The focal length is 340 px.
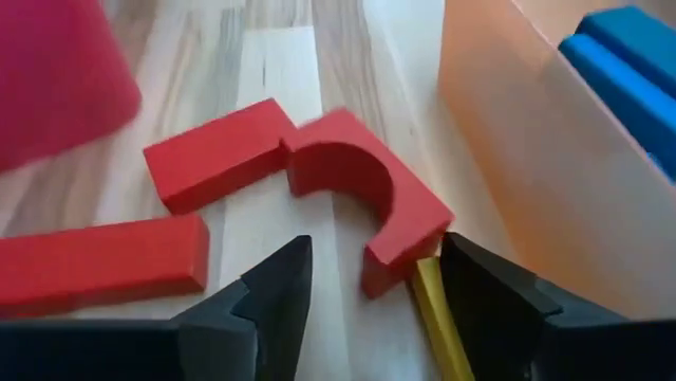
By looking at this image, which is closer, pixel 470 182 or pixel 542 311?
pixel 542 311

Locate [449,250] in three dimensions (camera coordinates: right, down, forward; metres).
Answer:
(0.031, 0.016, 0.098)

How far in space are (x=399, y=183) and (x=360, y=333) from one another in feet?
0.163

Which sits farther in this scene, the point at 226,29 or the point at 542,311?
the point at 226,29

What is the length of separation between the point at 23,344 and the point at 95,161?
141 mm

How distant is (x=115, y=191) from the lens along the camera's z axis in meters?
0.141

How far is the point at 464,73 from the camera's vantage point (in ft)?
0.480

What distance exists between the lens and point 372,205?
5.33 inches

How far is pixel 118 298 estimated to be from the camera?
0.112 m

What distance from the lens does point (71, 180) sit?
0.473ft

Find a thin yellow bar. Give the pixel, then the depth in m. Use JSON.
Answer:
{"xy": [438, 316], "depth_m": 0.097}

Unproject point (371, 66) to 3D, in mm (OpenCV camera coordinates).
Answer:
(16, -68, 184)

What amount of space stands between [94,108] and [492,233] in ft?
0.588

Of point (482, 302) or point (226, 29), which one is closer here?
point (482, 302)

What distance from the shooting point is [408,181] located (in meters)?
0.109

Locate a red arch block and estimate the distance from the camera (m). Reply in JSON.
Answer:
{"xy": [363, 181], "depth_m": 0.130}

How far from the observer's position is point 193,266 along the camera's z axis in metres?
0.110

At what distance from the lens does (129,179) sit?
14.4 cm

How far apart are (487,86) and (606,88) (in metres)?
0.052

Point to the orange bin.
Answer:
[549, 116]
